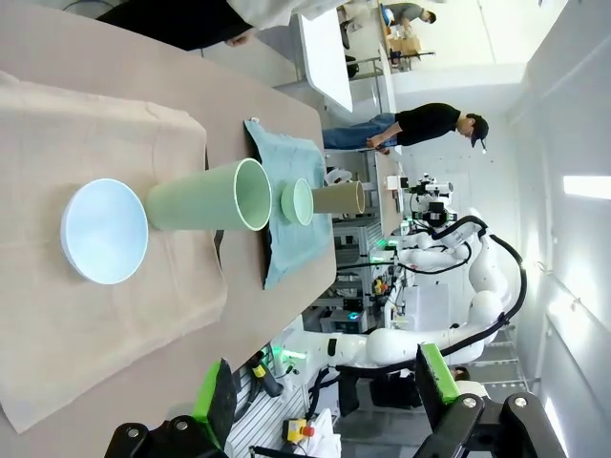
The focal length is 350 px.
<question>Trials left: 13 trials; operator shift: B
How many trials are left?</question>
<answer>There are 13 trials left.</answer>
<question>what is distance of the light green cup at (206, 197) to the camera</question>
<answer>41.1 cm</answer>
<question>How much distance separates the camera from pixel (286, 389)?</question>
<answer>117.6 cm</answer>
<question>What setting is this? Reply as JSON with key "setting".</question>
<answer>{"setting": "robotics lab"}</answer>
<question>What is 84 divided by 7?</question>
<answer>It's 12</answer>
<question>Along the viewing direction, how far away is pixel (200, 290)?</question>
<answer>57.7 cm</answer>
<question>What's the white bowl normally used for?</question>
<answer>It is normally used for holding or serving food.</answer>
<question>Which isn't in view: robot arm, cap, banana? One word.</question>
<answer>Banana</answer>
